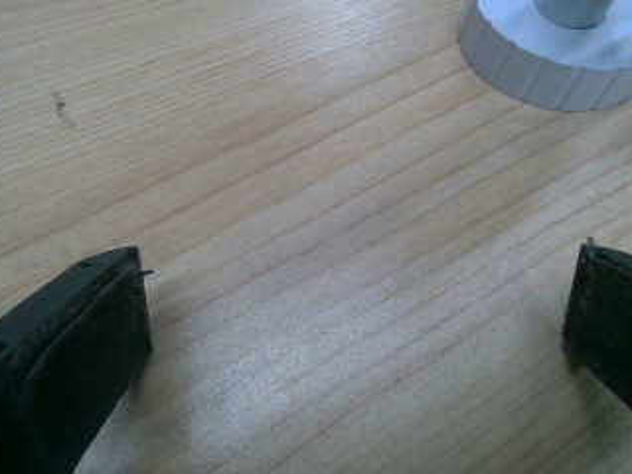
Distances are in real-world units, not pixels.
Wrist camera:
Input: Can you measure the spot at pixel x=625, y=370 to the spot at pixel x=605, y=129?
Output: That's roughly 0.077 m.
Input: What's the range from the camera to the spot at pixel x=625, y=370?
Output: Close to 0.073 m.
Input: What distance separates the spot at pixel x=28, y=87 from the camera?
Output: Roughly 0.127 m.
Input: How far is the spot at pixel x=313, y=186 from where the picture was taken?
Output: That's 0.112 m.
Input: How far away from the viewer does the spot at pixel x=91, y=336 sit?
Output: Depth: 0.065 m.
